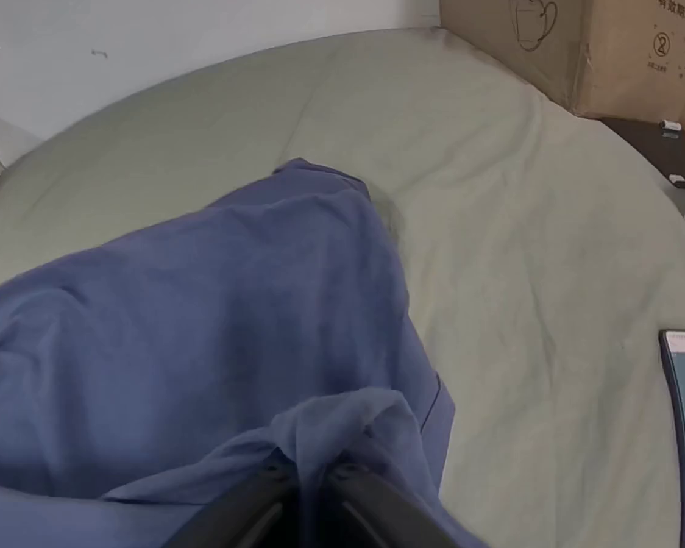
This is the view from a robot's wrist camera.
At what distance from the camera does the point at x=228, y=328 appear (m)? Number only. 0.197
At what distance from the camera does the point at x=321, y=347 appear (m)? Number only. 0.185
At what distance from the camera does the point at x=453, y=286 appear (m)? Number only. 0.224
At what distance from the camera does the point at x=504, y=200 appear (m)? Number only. 0.277
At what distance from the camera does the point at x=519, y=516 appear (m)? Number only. 0.131
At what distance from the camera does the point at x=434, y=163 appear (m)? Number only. 0.318
